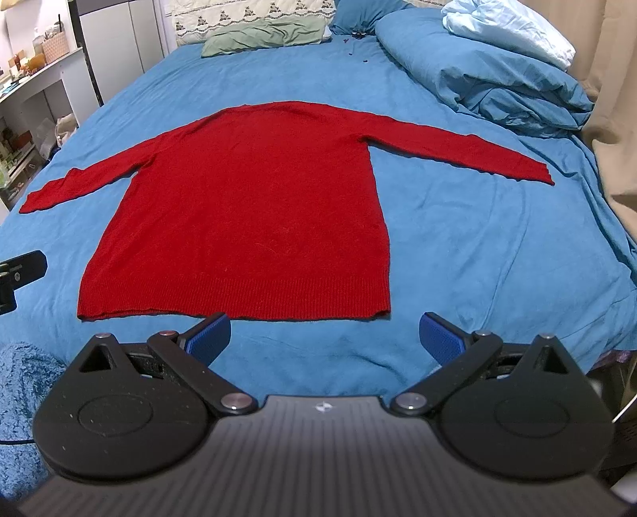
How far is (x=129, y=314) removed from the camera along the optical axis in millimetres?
310

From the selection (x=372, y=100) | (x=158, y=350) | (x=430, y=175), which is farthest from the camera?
(x=372, y=100)

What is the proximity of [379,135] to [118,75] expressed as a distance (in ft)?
4.787

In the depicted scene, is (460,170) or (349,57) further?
(349,57)

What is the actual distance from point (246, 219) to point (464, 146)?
437 mm

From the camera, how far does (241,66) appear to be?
3.190ft

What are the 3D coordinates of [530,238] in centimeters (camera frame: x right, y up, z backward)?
(31.4, 2.0, -37.3)

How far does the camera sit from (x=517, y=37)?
50.0 cm

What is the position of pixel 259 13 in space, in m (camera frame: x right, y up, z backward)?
(-0.367, 1.364, -1.264)

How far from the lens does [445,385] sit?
0.063 meters

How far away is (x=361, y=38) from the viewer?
1.265 m

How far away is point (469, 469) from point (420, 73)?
2.951ft

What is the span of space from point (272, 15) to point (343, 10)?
1.321 ft

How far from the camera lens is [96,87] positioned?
2.909ft

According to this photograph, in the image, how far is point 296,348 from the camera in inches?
11.41

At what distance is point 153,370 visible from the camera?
7.8 centimetres

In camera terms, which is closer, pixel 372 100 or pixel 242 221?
pixel 242 221

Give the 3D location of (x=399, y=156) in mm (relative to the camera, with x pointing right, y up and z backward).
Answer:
(136, 171, -503)

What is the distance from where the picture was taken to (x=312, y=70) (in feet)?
2.860

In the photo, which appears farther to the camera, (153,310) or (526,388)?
(153,310)

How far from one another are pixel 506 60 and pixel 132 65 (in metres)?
1.771

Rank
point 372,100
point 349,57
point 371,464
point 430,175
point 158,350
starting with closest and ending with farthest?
point 371,464 < point 158,350 < point 430,175 < point 372,100 < point 349,57

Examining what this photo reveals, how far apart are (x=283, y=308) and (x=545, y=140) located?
0.777m
